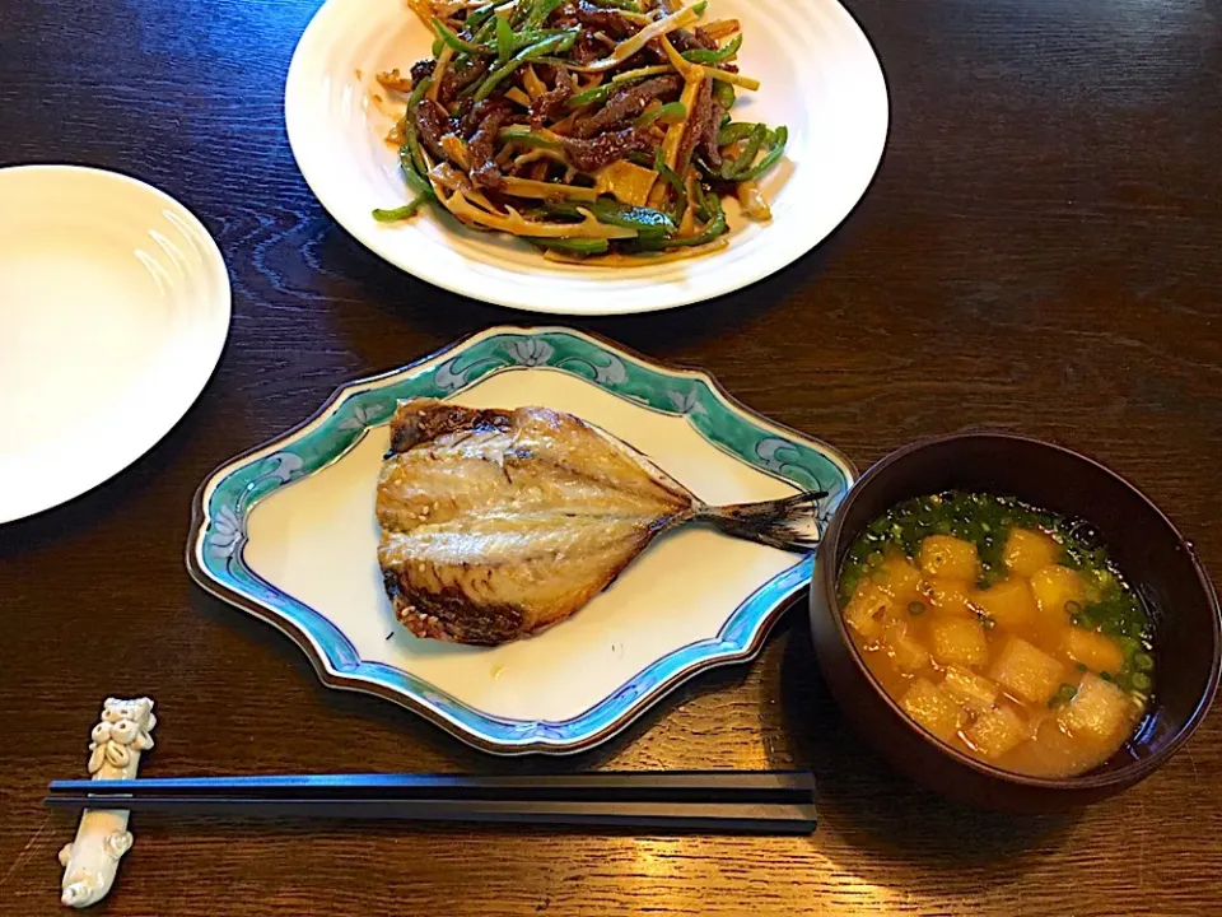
Input: In the real world, how wide is the fried tofu cube at 1027,671? [mm] Just the number.
Output: 19
Input: Measure the pair of chopsticks at 483,796 for me, longest side. [mm] Just the number.
Output: 225
Input: Distance between the white chopstick rest at 106,823 and the pair of chopsticks at 483,796 please
[mm] Just the number.
Output: 110
